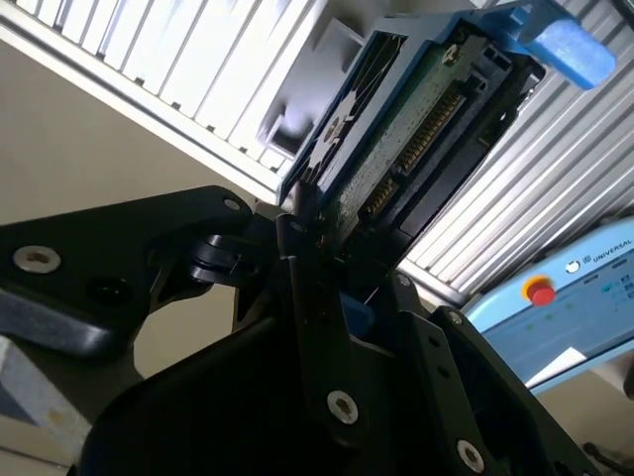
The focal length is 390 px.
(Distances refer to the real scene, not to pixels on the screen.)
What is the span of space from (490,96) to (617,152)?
1.444 feet

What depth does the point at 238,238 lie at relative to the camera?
0.356ft

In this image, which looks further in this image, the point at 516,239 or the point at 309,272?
the point at 516,239

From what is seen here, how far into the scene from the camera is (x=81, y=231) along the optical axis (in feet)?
0.26

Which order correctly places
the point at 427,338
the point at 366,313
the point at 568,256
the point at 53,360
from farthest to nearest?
the point at 568,256
the point at 366,313
the point at 427,338
the point at 53,360

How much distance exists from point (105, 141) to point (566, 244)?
56.8 cm

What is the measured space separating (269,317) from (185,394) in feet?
0.10

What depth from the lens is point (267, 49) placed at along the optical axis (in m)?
0.38

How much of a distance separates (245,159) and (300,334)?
38.6cm

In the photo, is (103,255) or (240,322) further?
(240,322)

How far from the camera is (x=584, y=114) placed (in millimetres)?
410

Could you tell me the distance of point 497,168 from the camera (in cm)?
44.0

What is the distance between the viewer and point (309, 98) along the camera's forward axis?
1.290 ft

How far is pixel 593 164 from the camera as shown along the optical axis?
0.44 m

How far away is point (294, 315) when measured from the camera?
83 mm

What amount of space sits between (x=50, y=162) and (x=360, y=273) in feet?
1.54

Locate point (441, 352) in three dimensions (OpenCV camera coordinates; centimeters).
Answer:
(3.0, 2.7, 9.2)

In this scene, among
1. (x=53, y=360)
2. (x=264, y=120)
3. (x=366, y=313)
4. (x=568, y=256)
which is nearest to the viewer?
(x=53, y=360)

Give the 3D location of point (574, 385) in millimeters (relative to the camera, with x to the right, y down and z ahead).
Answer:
(829, 477, 1244)

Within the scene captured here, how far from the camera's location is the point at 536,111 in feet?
1.34

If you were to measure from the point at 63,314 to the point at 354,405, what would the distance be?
5.0cm

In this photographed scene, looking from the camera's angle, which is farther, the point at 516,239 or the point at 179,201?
the point at 516,239

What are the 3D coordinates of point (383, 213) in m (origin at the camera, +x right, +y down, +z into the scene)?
(0.021, -0.007, 0.119)
